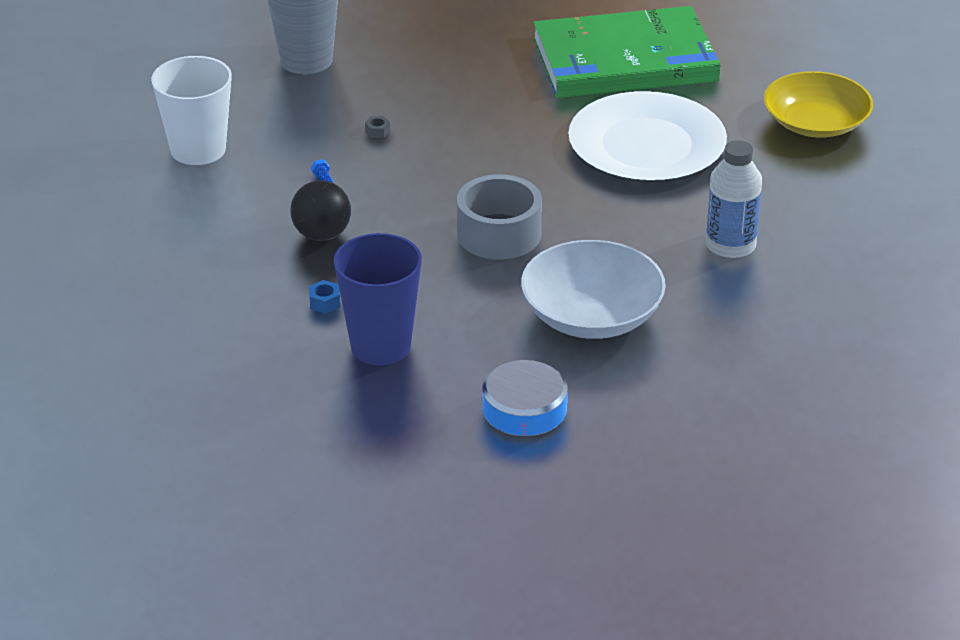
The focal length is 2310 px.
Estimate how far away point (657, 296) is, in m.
2.414
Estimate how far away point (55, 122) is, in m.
2.726
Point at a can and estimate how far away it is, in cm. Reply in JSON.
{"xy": [524, 398], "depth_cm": 227.9}
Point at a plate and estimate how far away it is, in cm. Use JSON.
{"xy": [647, 135], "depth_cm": 269.7}
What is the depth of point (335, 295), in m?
2.438
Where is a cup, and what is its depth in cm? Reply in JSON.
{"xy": [379, 295], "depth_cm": 230.2}
